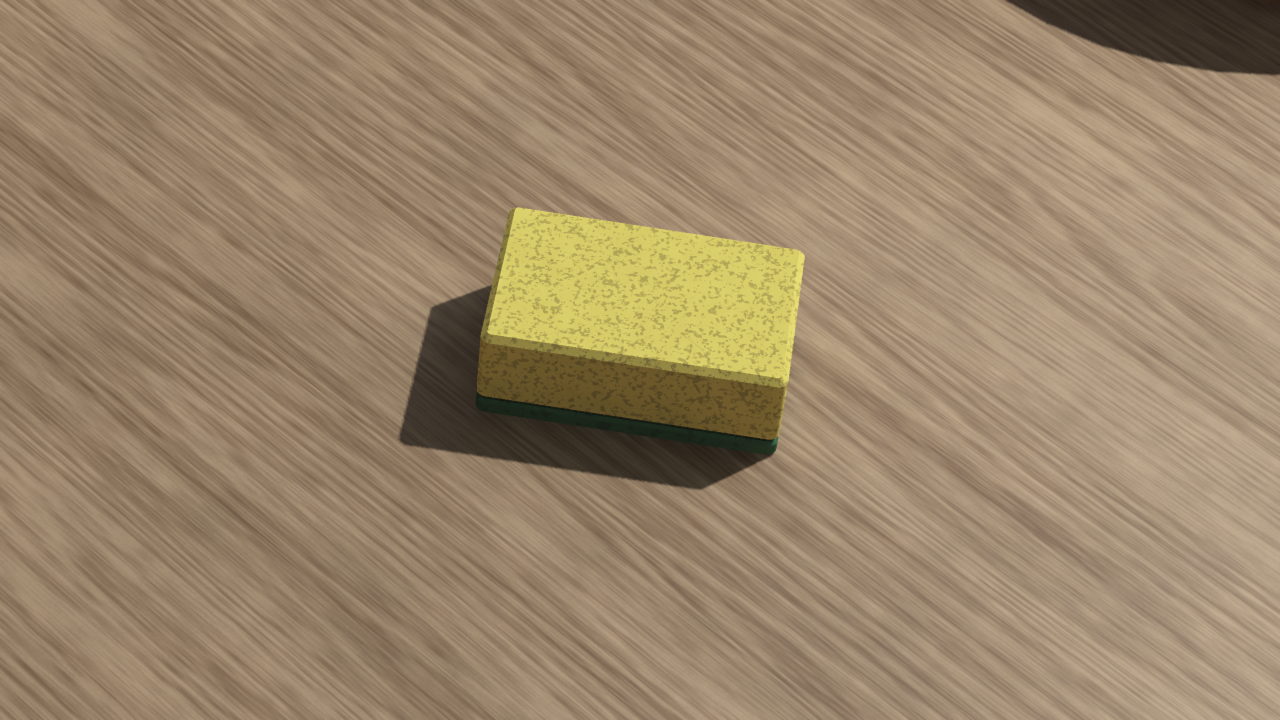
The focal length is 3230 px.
How far does the sponge at column 640, row 331 lie from the point of view of this shot? (Unit: inches) Reply in plain English. Answer: About 39.2 inches from the camera.
Work out how far the point at column 561, row 278 is from the camera's viewpoint. (Unit: inches) Reply in plain English. Answer: 39.8 inches from the camera.
I'd like the distance from the camera to the point at column 570, row 238. (Unit: inches) Reply in plain English. Answer: Roughly 40.3 inches from the viewpoint.
Estimate depth: the point at column 705, row 242. (Unit: inches) Reply in plain English. Answer: Approximately 40.4 inches.
Please tell me the depth of the point at column 683, row 422 as seen from the camera. (Unit: inches) Reply in plain English. Answer: Depth: 39.5 inches.
What's the distance to the point at column 588, row 425 from the camera position? (Unit: inches) Reply in plain English. Answer: It's roughly 39.8 inches from the lens.
How far from the camera would you say the point at column 731, row 279 is? (Unit: inches) Reply in plain English. Answer: About 40.0 inches.
Measure how far the sponge at column 640, row 331 and the point at column 731, row 279 are from each other. (Unit: inches) Reply in plain English. Answer: About 1.5 inches, straight-line.
